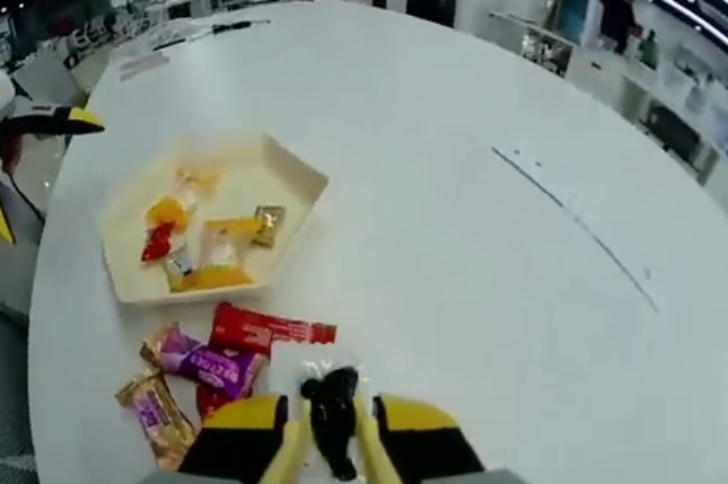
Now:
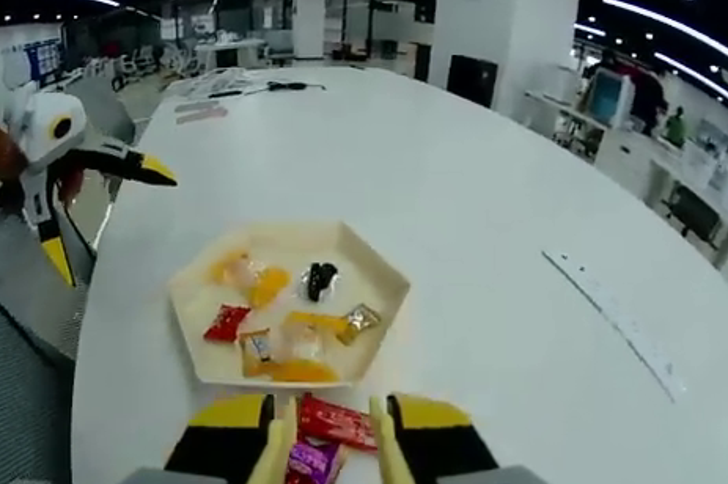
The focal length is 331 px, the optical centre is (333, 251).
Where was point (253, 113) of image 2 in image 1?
[197, 57]
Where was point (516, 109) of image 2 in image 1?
[480, 30]
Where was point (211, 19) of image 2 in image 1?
out of view
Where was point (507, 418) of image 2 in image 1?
[449, 319]
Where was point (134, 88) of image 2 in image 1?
[89, 61]
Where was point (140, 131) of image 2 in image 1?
[89, 97]
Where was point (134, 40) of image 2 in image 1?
[84, 13]
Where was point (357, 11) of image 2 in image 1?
out of view
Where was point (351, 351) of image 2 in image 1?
[268, 253]
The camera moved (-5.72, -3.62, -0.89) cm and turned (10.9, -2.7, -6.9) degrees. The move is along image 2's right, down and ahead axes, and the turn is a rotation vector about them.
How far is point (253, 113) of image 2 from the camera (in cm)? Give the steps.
Same point in image 1: (197, 57)
Lens distortion: too large to triangulate
Depth by eye ≈ 82.9 cm
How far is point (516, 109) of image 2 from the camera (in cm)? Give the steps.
Same point in image 1: (480, 30)
Lens distortion: too large to triangulate
Depth by eye ≈ 239.7 cm
